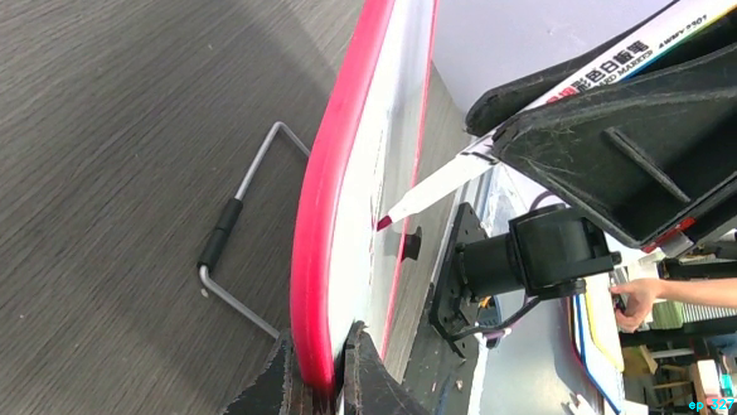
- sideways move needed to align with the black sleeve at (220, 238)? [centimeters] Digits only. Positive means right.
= -6.4
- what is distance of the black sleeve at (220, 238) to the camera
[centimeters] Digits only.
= 29.2
